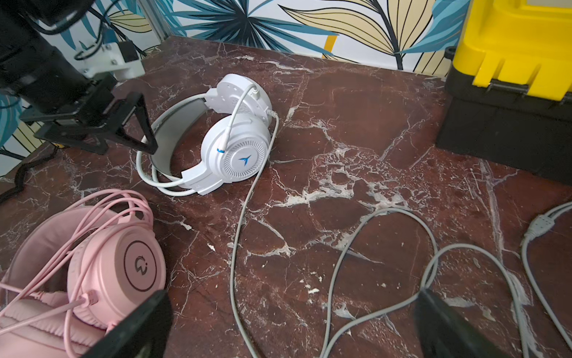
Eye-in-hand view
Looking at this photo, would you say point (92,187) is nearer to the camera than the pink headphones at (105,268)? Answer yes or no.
no

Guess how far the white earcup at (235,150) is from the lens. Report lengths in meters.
0.318 meters

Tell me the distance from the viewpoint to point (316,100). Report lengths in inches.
17.6 inches

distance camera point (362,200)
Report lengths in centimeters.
33.4 centimeters

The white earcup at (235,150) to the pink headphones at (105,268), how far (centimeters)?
17.1 centimeters

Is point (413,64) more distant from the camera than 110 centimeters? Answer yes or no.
no

